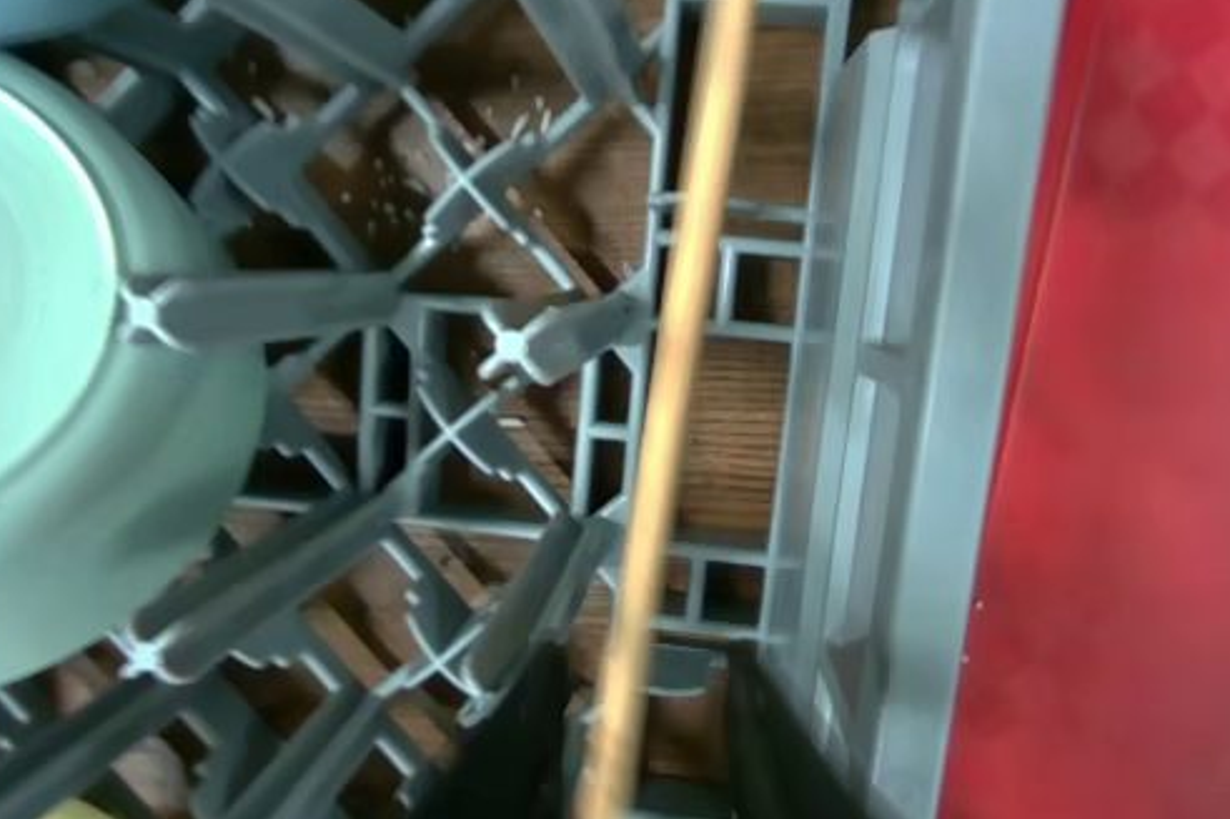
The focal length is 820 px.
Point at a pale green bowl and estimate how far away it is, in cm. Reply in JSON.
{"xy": [51, 442], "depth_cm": 11.8}
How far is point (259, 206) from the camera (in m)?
0.188
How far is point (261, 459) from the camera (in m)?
0.203
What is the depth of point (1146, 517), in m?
0.195
